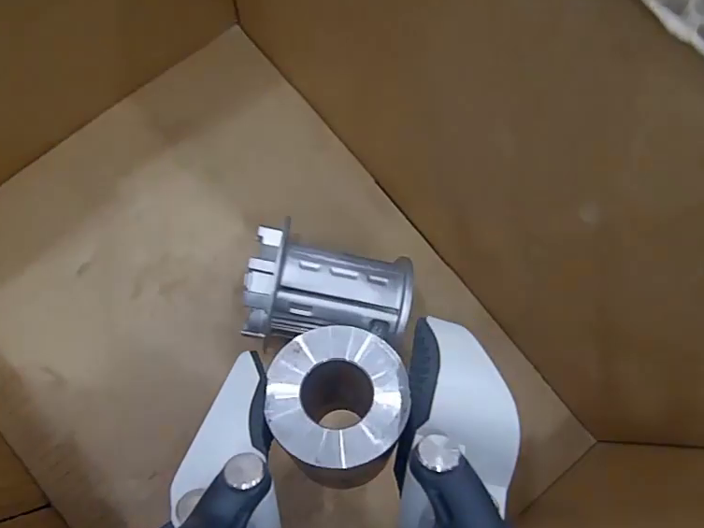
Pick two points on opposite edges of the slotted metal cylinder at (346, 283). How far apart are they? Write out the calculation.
True span: about 6.5 cm
Edges: (244, 277), (413, 287)
Span in the image = sqrt((413 - 244)^2 + (287 - 277)^2) = 169 px
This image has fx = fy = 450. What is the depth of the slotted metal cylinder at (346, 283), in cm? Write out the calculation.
Depth = focal length * true span / span in the image = 450 * 6.5 / 169 = 17.3 cm
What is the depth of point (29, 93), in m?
0.192
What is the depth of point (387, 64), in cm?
16.4
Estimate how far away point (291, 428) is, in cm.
10.1
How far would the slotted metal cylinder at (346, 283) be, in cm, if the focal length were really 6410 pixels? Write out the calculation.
Depth = focal length * true span / span in the image = 6410 * 6.5 / 169 = 246.5 cm
